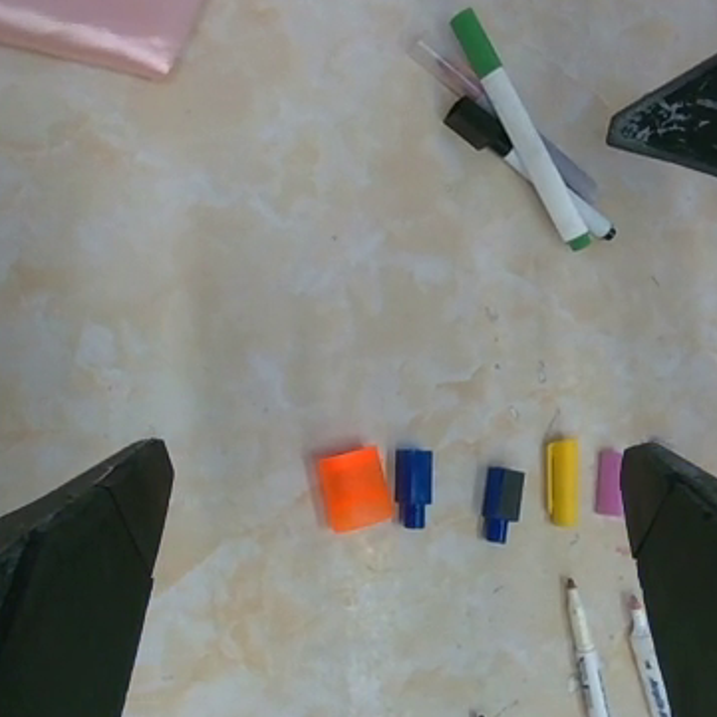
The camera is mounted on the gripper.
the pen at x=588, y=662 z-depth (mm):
356
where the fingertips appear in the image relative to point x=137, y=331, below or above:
below
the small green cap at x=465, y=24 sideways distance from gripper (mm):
right 29
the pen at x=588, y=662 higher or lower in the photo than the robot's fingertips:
lower
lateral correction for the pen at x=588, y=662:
right
